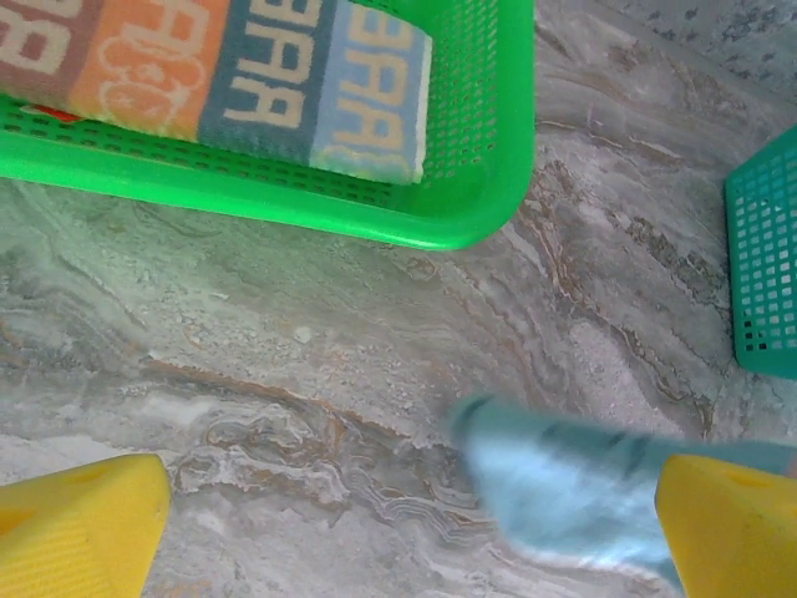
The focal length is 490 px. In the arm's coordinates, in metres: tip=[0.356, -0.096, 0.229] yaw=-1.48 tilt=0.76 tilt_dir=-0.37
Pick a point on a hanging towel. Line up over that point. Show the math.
Hanging towel: at (561, 486)
Spot straight below the gripper: (271, 432)
Error right in the picture ≈ 0.165 m
Error up in the picture ≈ -0.032 m
Picture right, in the arm's axes = (cos(yaw), sin(yaw)) = (cos(-1.48), sin(-1.48)) = (0.091, -0.996)
Picture up, in the arm's axes = (-sin(yaw), cos(yaw)) = (0.996, 0.091)
Move = error right × picture right + error up × picture up = 0.165 × (0.091, -0.996) + (-0.032) × (0.996, 0.091) = (-0.017, -0.167) m
Target = tip + move = (0.356, -0.096) + (-0.017, -0.167) = (0.339, -0.263) m
Distance to move = √((-0.017)² + (-0.167)²) = 0.168 m
Lined up before the move (within 0.02 m)? 0.168 ≥ 0.02, so no
